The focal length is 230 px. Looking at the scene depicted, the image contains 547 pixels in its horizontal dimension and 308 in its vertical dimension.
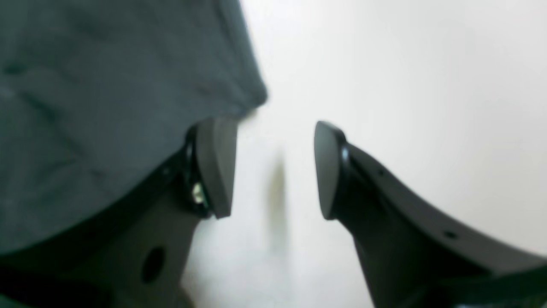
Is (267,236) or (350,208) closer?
(350,208)

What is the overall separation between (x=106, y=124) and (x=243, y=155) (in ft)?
0.257

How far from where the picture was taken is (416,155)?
196 millimetres

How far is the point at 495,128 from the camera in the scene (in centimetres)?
21.0

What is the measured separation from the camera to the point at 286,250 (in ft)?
0.625

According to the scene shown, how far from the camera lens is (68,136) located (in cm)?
11.5

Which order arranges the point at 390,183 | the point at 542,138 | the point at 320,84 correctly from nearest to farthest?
the point at 390,183 → the point at 320,84 → the point at 542,138

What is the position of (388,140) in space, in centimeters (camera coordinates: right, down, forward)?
(9.0, -1.1, 18.5)

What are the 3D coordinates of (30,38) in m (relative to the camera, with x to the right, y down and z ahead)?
(-0.121, -0.057, 0.113)

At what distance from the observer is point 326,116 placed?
0.166m

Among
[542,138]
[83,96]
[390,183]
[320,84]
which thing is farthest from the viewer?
[542,138]

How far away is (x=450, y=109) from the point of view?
0.627ft

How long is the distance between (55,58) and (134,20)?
0.043 meters

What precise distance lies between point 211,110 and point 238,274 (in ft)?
0.428

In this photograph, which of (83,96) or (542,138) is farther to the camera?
(542,138)

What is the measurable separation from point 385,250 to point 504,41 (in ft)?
0.746

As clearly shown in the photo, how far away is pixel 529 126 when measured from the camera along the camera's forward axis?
0.723 feet

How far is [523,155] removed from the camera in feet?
0.752

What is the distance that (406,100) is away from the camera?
0.586ft

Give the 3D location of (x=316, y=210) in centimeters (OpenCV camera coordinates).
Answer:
(3.4, 4.5, 18.7)

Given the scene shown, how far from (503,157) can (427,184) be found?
8.8cm

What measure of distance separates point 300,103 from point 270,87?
0.076ft
